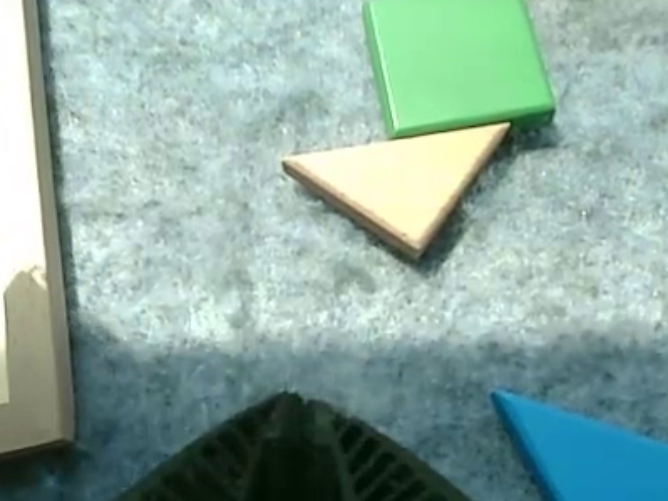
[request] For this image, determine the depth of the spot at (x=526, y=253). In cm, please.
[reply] 15.8 cm
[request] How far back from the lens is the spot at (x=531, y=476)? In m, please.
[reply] 0.144 m
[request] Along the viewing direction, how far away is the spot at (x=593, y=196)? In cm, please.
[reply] 16.1 cm
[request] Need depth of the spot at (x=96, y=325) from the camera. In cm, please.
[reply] 15.9 cm
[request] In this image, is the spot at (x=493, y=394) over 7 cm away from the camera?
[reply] yes
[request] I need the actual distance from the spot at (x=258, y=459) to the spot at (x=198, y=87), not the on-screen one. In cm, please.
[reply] 9.7 cm
